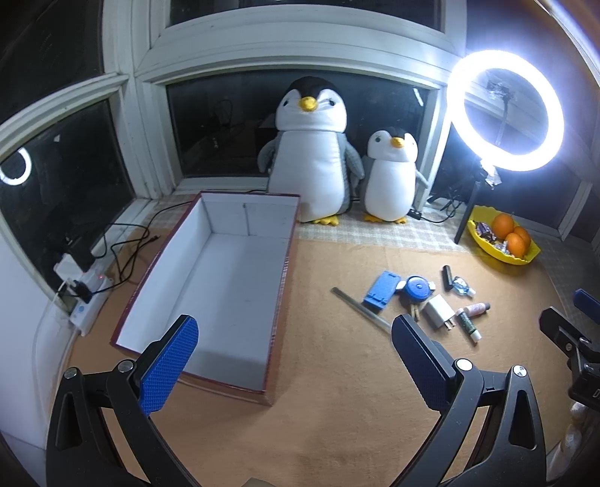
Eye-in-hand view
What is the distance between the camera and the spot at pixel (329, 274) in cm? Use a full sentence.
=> The spot at pixel (329, 274) appears at a camera distance of 40 cm.
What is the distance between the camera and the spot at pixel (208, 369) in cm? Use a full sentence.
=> The spot at pixel (208, 369) appears at a camera distance of 27 cm.
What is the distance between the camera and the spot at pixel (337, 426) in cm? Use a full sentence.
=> The spot at pixel (337, 426) appears at a camera distance of 22 cm.
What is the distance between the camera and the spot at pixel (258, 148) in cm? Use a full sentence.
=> The spot at pixel (258, 148) appears at a camera distance of 54 cm.
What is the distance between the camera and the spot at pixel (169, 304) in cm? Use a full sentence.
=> The spot at pixel (169, 304) appears at a camera distance of 32 cm.
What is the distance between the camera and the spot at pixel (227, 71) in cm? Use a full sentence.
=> The spot at pixel (227, 71) appears at a camera distance of 38 cm.
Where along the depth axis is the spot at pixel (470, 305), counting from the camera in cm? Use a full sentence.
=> Looking through the camera, the spot at pixel (470, 305) is about 34 cm away.
